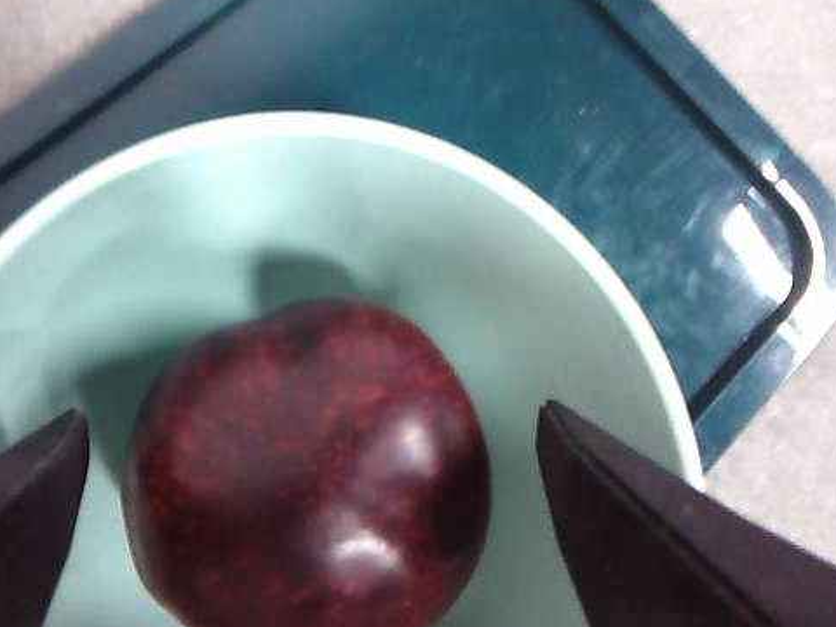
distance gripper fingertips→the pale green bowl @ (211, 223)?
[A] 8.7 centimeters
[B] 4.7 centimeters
[B]
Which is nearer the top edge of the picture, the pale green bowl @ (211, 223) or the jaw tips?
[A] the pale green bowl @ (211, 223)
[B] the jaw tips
[A]
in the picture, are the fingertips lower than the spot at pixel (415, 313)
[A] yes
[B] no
[A]
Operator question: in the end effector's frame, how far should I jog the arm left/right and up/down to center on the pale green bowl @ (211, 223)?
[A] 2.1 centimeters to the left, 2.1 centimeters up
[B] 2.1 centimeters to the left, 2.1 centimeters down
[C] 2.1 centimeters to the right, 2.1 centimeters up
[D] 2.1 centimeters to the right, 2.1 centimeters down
[A]
